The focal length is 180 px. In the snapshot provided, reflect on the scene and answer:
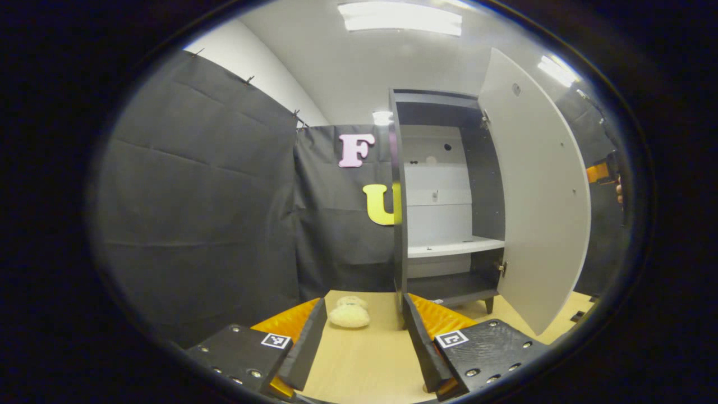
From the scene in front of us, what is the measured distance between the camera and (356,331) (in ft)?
1.631

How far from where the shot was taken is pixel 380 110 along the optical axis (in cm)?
301.6

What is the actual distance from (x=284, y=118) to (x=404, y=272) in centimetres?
154.3

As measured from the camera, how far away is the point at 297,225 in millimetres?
1217

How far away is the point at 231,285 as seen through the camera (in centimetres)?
64.6

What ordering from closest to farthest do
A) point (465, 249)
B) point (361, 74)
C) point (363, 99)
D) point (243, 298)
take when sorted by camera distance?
point (465, 249), point (243, 298), point (361, 74), point (363, 99)

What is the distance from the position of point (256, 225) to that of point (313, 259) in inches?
18.69

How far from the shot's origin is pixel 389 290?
1.056 m

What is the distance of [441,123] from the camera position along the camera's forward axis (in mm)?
736

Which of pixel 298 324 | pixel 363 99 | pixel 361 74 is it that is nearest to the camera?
pixel 298 324

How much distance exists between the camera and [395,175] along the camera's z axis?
65.9 centimetres

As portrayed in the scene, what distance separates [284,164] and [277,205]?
38.5cm

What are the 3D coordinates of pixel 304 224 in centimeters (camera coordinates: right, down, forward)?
(-37.2, 16.3, 121.4)

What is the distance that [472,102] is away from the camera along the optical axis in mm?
543

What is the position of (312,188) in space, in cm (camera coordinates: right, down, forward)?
(-33.7, -12.9, 128.8)

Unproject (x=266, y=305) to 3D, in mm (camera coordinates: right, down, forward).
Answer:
(-553, 697, 814)

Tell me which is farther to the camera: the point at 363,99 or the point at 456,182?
the point at 363,99

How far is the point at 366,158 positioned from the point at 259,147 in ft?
2.655

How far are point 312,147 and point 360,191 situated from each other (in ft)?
1.999

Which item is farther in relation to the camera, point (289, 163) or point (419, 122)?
point (289, 163)

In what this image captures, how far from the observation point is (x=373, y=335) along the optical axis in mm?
464

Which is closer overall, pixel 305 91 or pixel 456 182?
pixel 456 182

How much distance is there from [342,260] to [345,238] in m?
0.174
